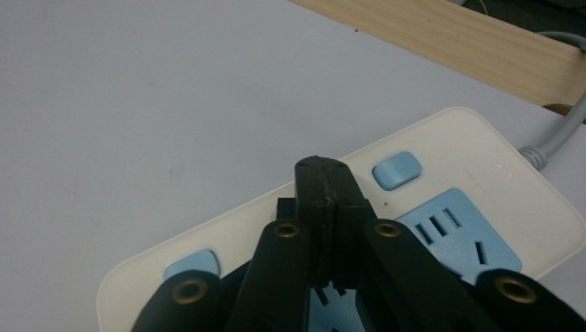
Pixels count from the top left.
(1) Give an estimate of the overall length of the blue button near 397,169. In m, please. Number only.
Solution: 0.018
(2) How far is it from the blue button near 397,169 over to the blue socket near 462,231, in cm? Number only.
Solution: 3.1
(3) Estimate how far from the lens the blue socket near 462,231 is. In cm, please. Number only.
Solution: 10.6
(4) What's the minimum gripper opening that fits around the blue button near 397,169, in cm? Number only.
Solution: 1.1
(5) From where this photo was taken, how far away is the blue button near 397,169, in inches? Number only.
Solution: 4.5
